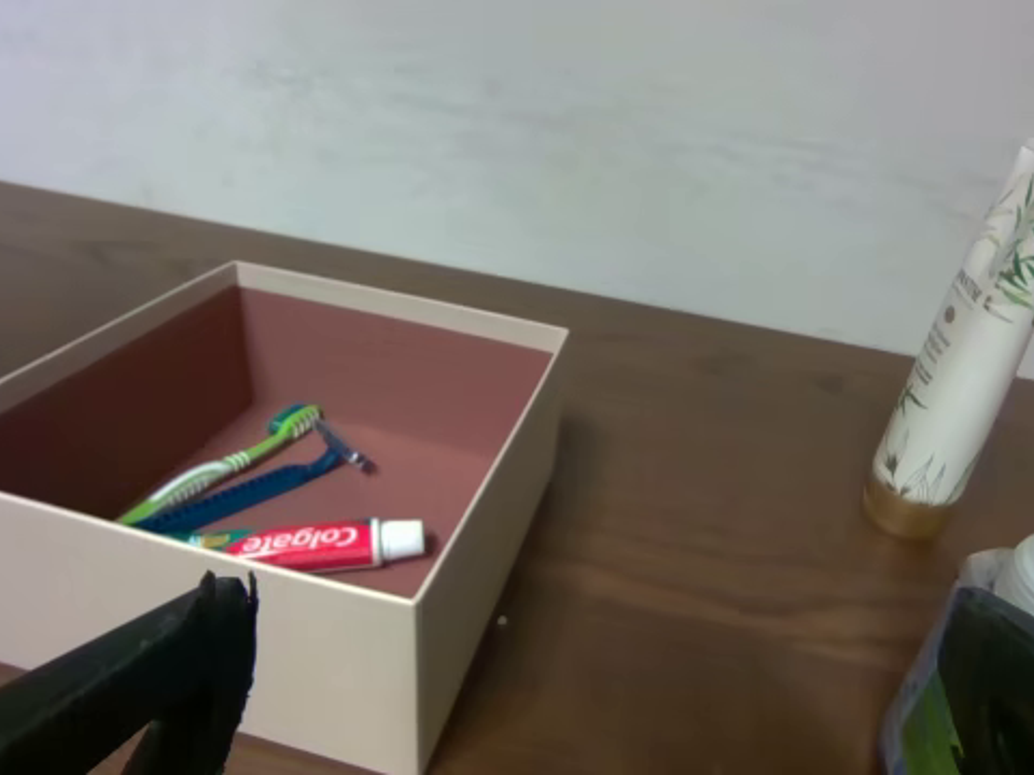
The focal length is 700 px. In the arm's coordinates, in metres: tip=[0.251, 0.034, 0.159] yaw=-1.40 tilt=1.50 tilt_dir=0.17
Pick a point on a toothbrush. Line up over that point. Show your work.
Toothbrush: pixel (291, 423)
Where the gripper would land: below the picture
Error right in the picture ≈ -0.160 m
Error up in the picture ≈ 0.264 m
Picture right, in the arm's axes = (cos(yaw), sin(yaw)) = (cos(-1.40), sin(-1.40)) = (0.170, -0.985)
Picture up, in the arm's axes = (-sin(yaw), cos(yaw)) = (0.985, 0.170)
Move = error right × picture right + error up × picture up = -0.160 × (0.170, -0.985) + 0.264 × (0.985, 0.170) = (0.233, 0.202) m
Goal = tip + move = (0.251, 0.034) + (0.233, 0.202) = (0.484, 0.236) m
Length of the move = √(0.233² + 0.202²) = 0.308 m
Lined up before moving (within 0.02 m)? 0.308 ≥ 0.02, so no
